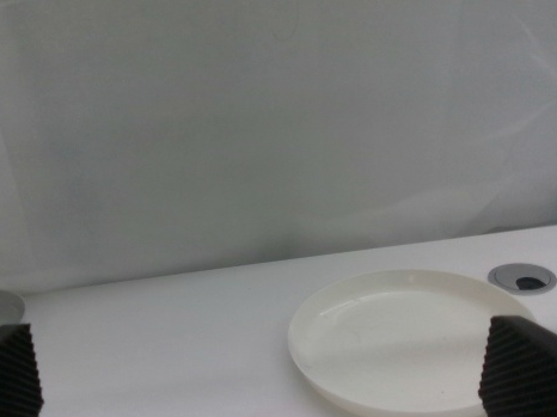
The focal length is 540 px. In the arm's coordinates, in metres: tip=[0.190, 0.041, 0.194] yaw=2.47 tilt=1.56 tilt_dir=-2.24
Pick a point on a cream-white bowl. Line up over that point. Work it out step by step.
Cream-white bowl: pixel (399, 342)
Where the gripper would land: below the image
Offset right in the image ≈ 0.098 m
Offset up in the image ≈ 0.270 m
Image right, in the arm's axes = (cos(yaw), sin(yaw)) = (cos(2.47), sin(2.47)) = (-0.783, 0.622)
Image up, in the arm's axes = (-sin(yaw), cos(yaw)) = (-0.622, -0.783)
Move = offset right × image right + offset up × image up = 0.098 × (-0.783, 0.622) + 0.270 × (-0.622, -0.783) = (-0.245, -0.150) m
New position = tip + move = (0.190, 0.041) + (-0.245, -0.150) = (-0.055, -0.109) m
Distance to move = √((-0.245)² + (-0.150)²) = 0.287 m
Lined up already (within 0.02 m)? 0.287 ≥ 0.02, so no
